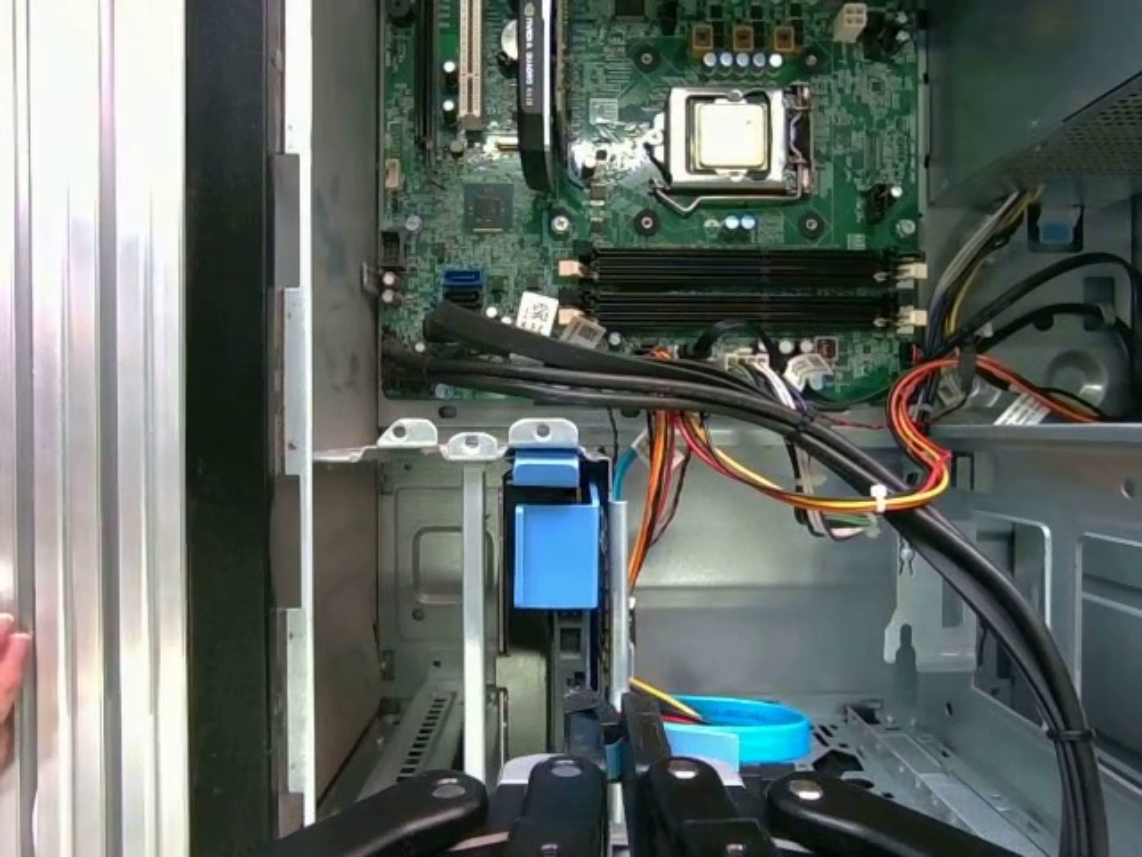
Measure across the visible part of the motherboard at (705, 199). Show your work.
Actual span ≈ 24.6 cm
Endpoints: (380, 199), (919, 199)
Span in the image = 919 - 380 = 539 px
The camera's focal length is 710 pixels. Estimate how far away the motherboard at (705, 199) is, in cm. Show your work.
Distance from the camera = focal length · actual span / span in the image = 710 · 24.6 / 539 = 32.4 cm
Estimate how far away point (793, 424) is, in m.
0.258
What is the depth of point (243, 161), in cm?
16.0
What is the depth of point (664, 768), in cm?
11.3
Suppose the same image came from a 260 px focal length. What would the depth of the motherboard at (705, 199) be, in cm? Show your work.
Distance from the camera = focal length · actual span / span in the image = 260 · 24.6 / 539 = 11.9 cm
